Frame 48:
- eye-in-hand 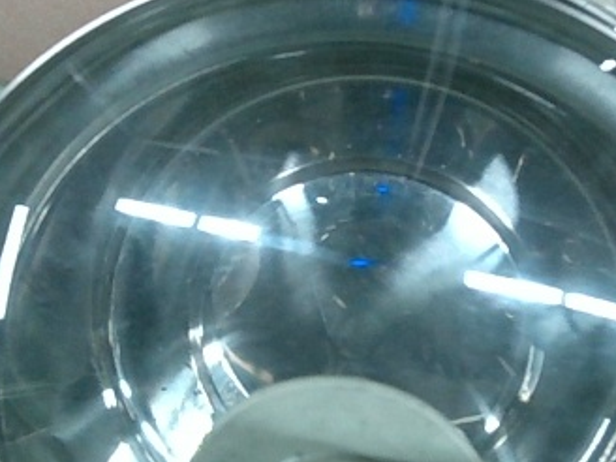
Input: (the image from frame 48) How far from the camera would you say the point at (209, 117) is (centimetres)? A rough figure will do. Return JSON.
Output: {"result_cm": 20}
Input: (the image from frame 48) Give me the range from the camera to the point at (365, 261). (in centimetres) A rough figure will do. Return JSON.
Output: {"result_cm": 23}
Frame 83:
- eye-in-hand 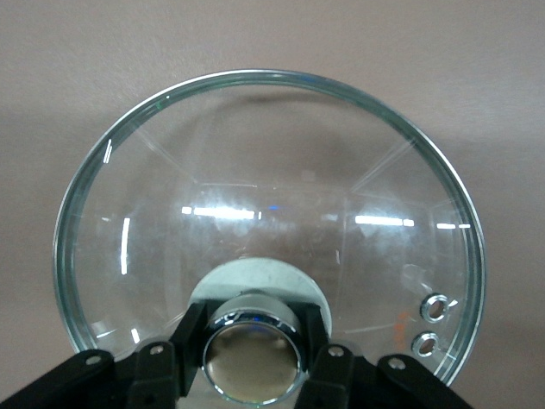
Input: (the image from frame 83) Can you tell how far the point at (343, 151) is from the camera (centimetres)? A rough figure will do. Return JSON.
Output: {"result_cm": 23}
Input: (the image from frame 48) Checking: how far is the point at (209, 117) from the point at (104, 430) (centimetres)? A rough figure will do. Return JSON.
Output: {"result_cm": 10}
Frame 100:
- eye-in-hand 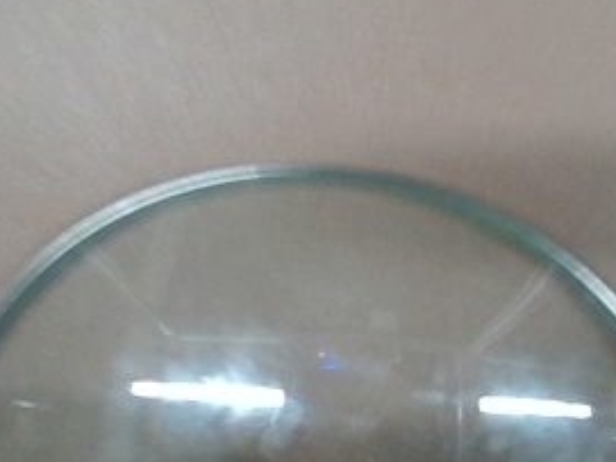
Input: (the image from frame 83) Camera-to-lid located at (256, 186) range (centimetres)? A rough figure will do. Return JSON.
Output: {"result_cm": 23}
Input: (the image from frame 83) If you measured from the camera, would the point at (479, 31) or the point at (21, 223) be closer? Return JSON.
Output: {"result": "point at (479, 31)"}
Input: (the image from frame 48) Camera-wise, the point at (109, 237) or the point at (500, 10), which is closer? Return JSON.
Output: {"result": "point at (500, 10)"}
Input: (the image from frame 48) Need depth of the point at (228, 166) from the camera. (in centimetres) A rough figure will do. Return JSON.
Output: {"result_cm": 21}
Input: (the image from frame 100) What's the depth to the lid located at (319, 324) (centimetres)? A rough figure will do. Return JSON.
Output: {"result_cm": 26}
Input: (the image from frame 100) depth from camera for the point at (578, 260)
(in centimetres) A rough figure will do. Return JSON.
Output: {"result_cm": 25}
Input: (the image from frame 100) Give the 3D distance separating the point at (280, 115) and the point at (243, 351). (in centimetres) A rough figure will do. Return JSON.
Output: {"result_cm": 7}
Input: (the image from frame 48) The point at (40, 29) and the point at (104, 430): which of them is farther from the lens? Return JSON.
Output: {"result": "point at (40, 29)"}
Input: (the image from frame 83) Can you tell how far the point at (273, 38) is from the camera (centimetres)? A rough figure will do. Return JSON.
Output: {"result_cm": 21}
